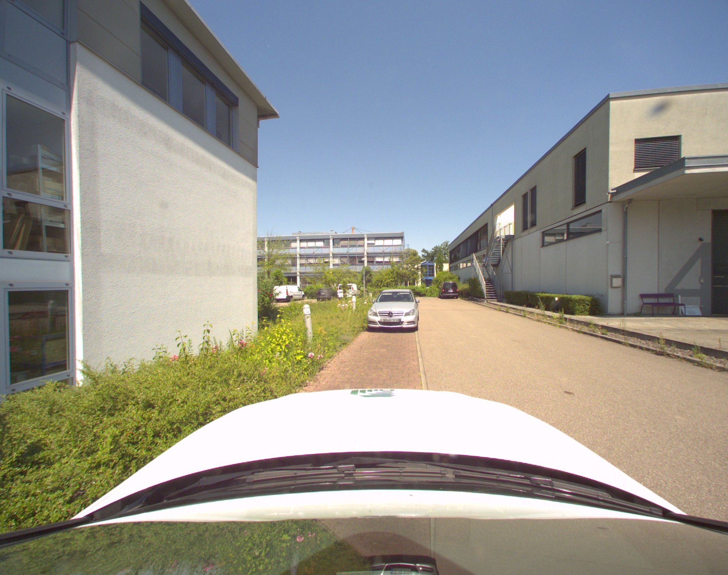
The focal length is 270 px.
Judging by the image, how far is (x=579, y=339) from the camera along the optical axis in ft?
25.5

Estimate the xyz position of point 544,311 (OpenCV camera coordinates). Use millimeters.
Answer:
(8887, 1262, 13818)

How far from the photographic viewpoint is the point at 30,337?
17.0 feet

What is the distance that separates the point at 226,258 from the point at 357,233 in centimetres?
4030

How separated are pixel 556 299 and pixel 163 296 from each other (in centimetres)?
1582

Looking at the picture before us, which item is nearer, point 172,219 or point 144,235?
point 144,235

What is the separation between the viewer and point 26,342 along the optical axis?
204 inches

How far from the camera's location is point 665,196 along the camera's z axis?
10701mm

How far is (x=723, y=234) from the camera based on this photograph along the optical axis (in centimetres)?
1114

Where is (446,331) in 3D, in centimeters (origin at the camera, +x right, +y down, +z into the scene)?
(267, 153, 935)

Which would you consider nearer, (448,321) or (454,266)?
(448,321)

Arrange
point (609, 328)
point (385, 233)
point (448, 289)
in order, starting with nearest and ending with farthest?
1. point (609, 328)
2. point (448, 289)
3. point (385, 233)

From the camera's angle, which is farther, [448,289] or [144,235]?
[448,289]

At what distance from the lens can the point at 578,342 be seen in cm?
747

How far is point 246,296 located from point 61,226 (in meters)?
5.36

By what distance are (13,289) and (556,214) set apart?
20252mm

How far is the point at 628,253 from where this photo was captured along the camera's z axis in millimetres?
11350

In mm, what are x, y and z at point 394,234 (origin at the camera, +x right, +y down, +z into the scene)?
(4152, -8483, 45265)

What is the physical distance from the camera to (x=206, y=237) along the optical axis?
8.37 metres

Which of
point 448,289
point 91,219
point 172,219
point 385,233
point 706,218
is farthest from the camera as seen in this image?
point 385,233

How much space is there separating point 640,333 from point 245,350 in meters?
9.83

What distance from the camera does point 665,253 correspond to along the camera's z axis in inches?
439

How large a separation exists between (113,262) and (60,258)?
2.63 feet
